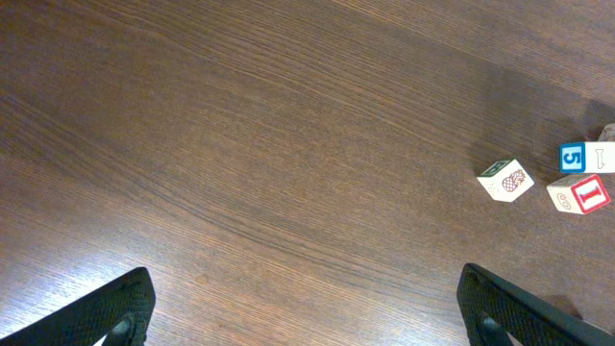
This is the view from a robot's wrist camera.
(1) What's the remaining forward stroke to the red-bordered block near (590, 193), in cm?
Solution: 18.8 centimeters
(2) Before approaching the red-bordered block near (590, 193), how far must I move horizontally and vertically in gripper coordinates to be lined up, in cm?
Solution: right: 27.2 centimeters; down: 7.6 centimeters
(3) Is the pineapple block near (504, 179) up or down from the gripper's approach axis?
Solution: down
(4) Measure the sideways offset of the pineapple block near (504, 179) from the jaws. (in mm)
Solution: right: 189 millimeters
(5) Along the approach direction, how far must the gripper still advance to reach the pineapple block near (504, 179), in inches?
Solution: 7.7 inches
